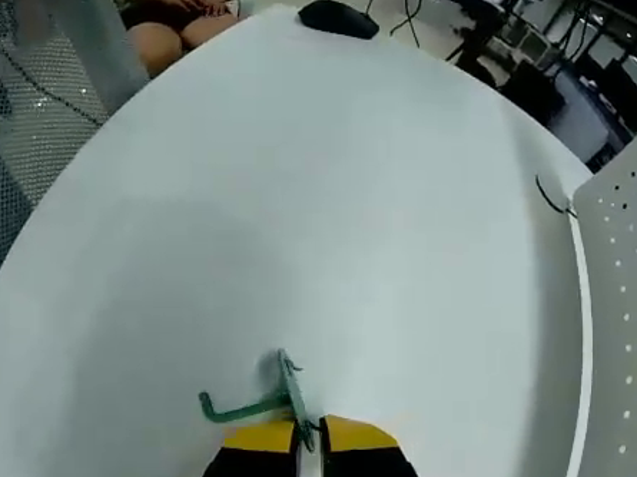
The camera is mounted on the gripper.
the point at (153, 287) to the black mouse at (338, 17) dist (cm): 35
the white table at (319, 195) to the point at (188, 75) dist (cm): 17
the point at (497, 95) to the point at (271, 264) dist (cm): 42
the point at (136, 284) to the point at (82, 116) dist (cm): 15
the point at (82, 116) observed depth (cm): 16
